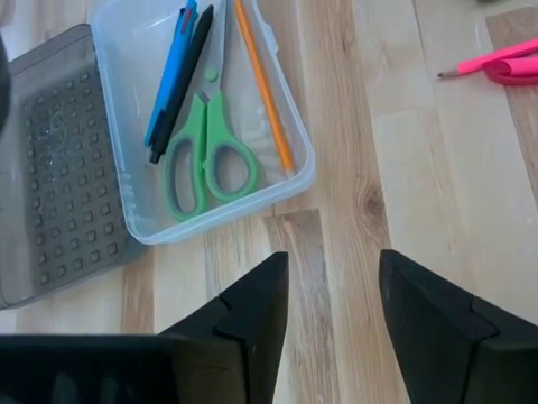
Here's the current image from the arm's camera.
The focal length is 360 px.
(1) If you guide a person sharing the camera's view toward the blue pen located at <169, 77> by clock directions, with 12 straight ahead, is it closer to 3 o'clock or 9 o'clock?
Solution: 9 o'clock
(2) If a text caption were centered exactly between the orange pencil located at <267, 95> and the blue pen located at <169, 77>, on which side of the caption would the blue pen located at <169, 77> be: right or left?
Solution: Left
